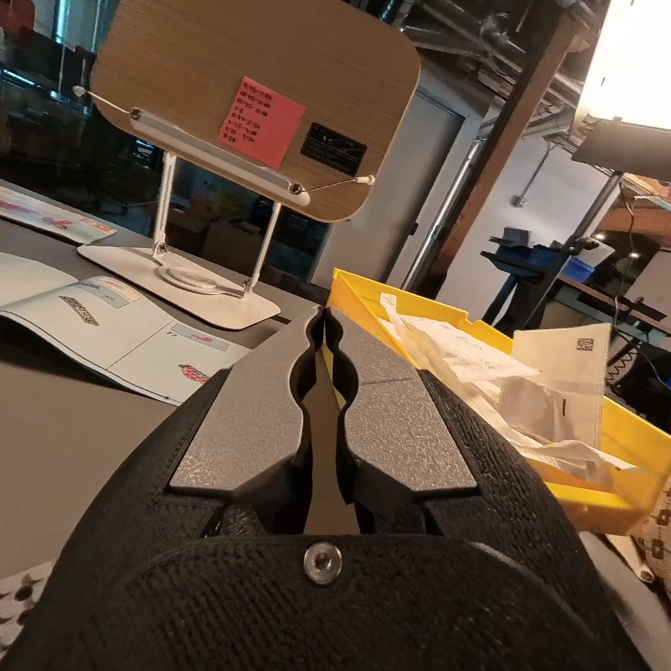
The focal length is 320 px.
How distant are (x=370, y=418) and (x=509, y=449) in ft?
0.103

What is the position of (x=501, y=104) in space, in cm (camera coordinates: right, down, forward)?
(184.8, -256.8, 368.8)

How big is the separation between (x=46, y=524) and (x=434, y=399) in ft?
0.533

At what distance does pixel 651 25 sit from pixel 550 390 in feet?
1.974

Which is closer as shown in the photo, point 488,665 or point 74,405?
point 488,665

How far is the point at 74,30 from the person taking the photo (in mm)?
3798

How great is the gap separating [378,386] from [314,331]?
0.039 meters

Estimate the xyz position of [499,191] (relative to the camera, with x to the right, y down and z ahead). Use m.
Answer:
(2.245, -1.968, 4.523)

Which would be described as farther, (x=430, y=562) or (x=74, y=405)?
(x=74, y=405)

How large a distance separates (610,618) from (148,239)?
0.646 m

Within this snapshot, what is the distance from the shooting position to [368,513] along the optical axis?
205mm

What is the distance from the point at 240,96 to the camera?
372mm

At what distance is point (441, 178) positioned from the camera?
3915mm

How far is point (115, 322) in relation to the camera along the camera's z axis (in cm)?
25.6

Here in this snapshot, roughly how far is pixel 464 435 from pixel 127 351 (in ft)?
0.821

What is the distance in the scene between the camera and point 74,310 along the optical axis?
234mm

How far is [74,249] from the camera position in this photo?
1.245 ft

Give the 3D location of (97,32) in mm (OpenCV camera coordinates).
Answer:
(-3006, -3819, 4037)

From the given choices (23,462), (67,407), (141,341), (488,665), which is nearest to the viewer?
(488,665)

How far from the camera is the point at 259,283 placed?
586 millimetres

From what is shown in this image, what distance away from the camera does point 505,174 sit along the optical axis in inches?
175.24

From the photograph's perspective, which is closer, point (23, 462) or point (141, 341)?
point (23, 462)

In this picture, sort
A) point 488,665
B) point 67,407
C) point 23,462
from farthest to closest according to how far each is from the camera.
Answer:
point 67,407
point 23,462
point 488,665
